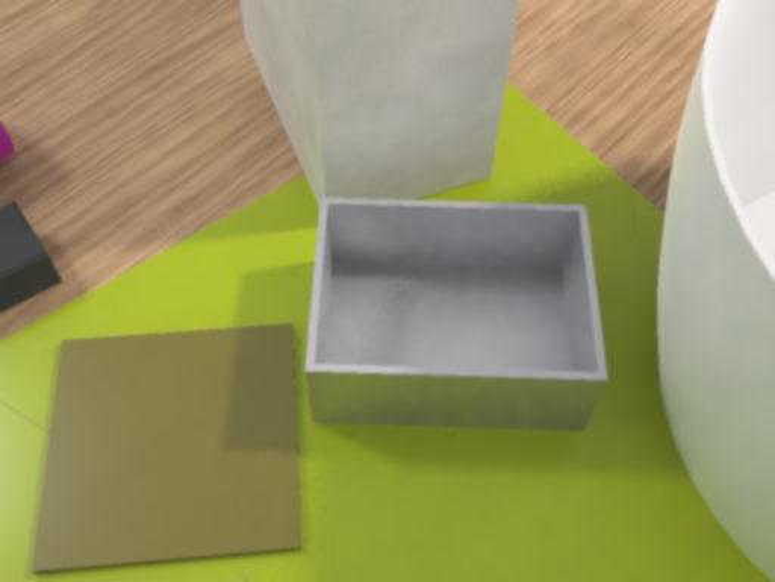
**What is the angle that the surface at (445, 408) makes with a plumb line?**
0°

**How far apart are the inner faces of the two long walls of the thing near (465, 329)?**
6.6 centimetres

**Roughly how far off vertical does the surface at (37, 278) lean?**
0°

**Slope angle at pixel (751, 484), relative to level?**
78°

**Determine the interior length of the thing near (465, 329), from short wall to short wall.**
9.1 centimetres

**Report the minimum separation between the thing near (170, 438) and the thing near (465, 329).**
0.5 centimetres

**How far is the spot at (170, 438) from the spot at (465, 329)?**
11.4 centimetres

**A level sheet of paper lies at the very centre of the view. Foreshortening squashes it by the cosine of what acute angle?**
34°

